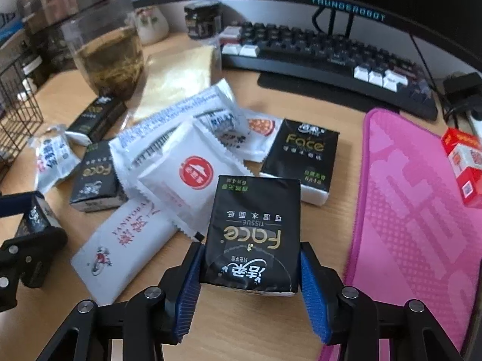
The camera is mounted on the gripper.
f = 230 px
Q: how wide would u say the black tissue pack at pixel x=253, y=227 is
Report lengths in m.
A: 0.045 m
